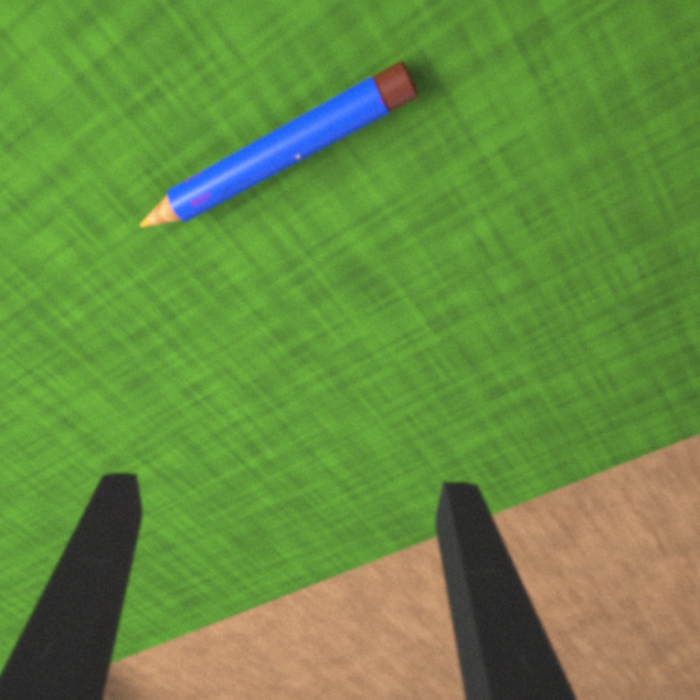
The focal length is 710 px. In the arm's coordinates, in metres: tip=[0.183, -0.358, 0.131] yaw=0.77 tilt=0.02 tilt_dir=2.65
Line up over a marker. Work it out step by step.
Marker: pixel (287, 145)
Where the gripper would land: (298, 166)
Error right in the picture ≈ -0.004 m
Error up in the picture ≈ 0.014 m
Picture right, in the arm's axes = (cos(yaw), sin(yaw)) = (cos(0.77), sin(0.77)) = (0.718, 0.696)
Picture up, in the arm's axes = (-sin(yaw), cos(yaw)) = (-0.696, 0.718)
Move = error right * picture right + error up * picture up = -0.004 * (0.718, 0.696) + 0.014 * (-0.696, 0.718) = (-0.013, 0.007) m
Target = tip + move = (0.183, -0.358) + (-0.013, 0.007) = (0.170, -0.351) m
Distance to move = sqrt((-0.013)^2 + 0.007^2) = 0.015 m
Lined up already (within 0.02 m)? 0.015 < 0.02, so yes
